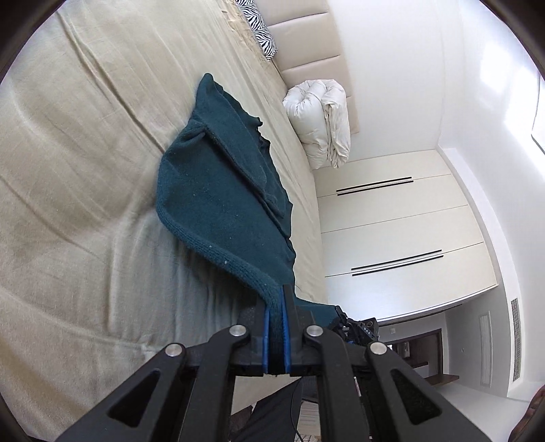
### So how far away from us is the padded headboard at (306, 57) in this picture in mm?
~1243 mm

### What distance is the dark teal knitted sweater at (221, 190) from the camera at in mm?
~312 mm

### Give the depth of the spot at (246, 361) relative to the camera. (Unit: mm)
~66 mm

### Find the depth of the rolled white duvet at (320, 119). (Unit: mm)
~1232 mm

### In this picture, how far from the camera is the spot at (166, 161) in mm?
~200 mm

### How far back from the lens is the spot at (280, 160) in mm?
~765 mm

